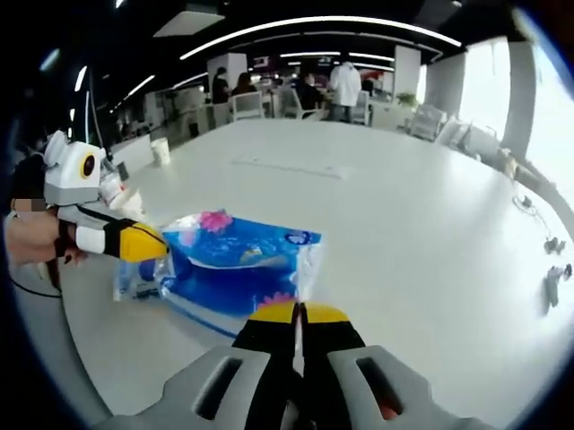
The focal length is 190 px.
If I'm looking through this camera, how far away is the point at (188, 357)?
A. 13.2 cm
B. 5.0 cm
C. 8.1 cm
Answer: A. 13.2 cm
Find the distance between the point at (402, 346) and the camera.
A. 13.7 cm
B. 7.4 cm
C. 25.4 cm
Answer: A. 13.7 cm
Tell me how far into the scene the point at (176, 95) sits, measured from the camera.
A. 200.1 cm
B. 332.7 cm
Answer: B. 332.7 cm
